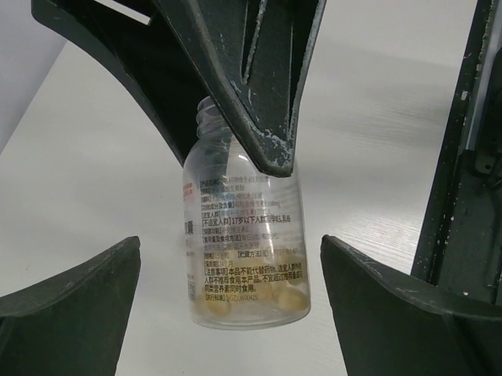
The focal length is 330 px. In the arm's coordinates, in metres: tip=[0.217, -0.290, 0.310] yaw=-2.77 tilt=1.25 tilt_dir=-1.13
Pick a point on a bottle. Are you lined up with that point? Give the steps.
Bottle: pixel (247, 277)
Where the gripper would land if lowered vertically: (230, 244)
Error right in the image ~ 0.012 m
Error up in the image ~ -0.020 m
Image right, in the arm's axes = (cos(yaw), sin(yaw)) = (cos(-2.77), sin(-2.77)) = (-0.932, -0.363)
Image up, in the arm's axes = (-sin(yaw), cos(yaw)) = (0.363, -0.932)
Move = error right * image right + error up * image up = 0.012 * (-0.932, -0.363) + (-0.020) * (0.363, -0.932) = (-0.018, 0.014) m
Target = tip + move = (0.217, -0.290) + (-0.018, 0.014) = (0.199, -0.276) m
Distance to move = sqrt((-0.018)**2 + 0.014**2) = 0.023 m
Lined up (within 0.02 m)? 0.023 >= 0.02, so no
